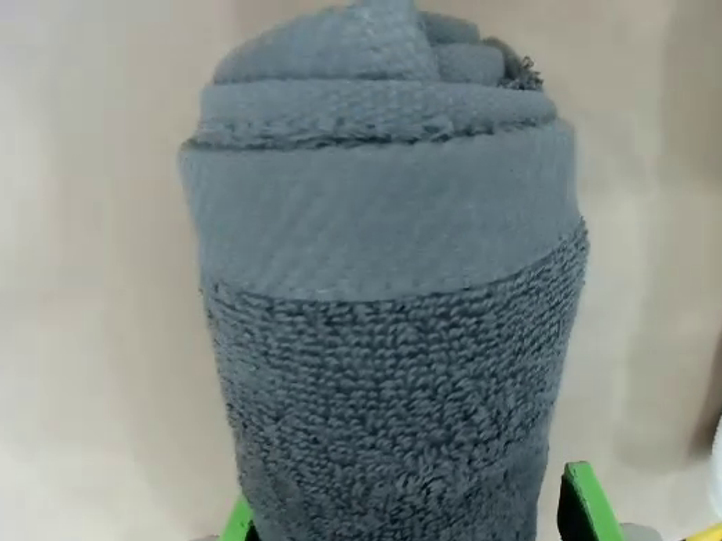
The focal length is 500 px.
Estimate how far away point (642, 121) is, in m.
0.146
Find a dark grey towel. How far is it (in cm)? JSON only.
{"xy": [387, 347], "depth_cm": 7.4}
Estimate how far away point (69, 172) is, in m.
0.112
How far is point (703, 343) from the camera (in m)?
0.197
